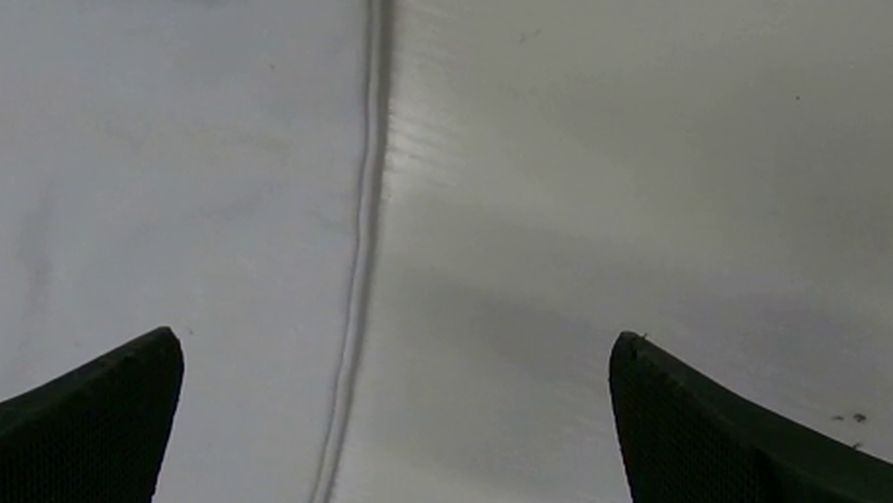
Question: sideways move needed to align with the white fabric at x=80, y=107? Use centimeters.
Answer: 10.9 to the left

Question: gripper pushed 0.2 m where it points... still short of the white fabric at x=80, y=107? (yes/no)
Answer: no

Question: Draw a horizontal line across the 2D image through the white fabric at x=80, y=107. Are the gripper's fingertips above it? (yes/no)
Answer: no

